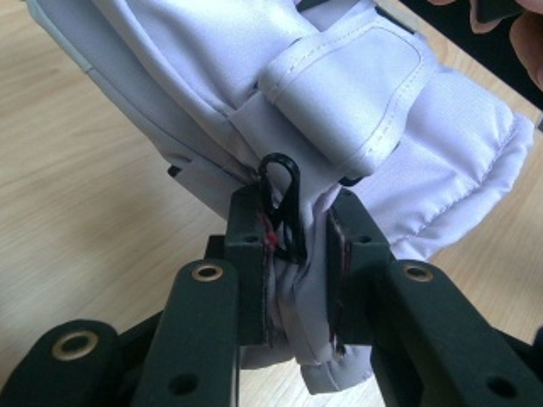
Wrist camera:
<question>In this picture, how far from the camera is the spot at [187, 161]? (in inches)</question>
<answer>4.2</answer>
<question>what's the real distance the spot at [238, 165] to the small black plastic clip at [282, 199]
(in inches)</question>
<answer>0.7</answer>
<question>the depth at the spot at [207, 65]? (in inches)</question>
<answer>3.5</answer>
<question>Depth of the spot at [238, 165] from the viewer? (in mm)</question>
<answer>103</answer>
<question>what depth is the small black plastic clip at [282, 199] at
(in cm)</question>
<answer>9.3</answer>
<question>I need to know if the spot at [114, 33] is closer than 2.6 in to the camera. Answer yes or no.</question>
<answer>No</answer>
